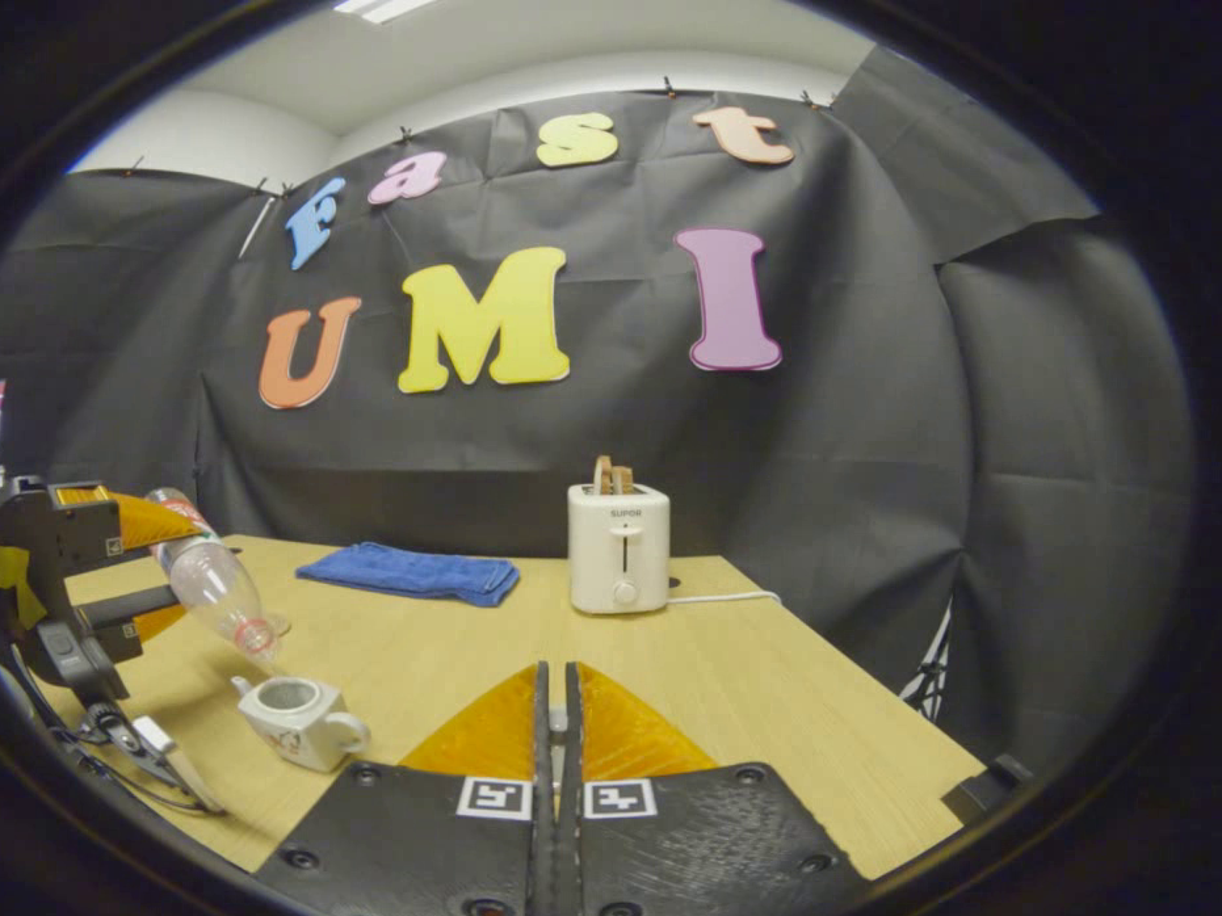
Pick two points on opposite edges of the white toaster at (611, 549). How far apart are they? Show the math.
Physical size ~ 12.1 cm
Edges: (568, 549), (668, 549)
Size in the image = 668 - 568 = 100 px
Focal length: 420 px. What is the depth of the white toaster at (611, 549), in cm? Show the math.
Depth = focal length * physical size / size in the image = 420 * 12.1 / 100 = 50.8 cm
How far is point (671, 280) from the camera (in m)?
0.633
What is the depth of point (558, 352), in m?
0.712
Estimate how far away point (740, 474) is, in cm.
65.8
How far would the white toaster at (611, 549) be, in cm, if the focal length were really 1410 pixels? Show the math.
Depth = focal length * physical size / size in the image = 1410 * 12.1 / 100 = 170.6 cm
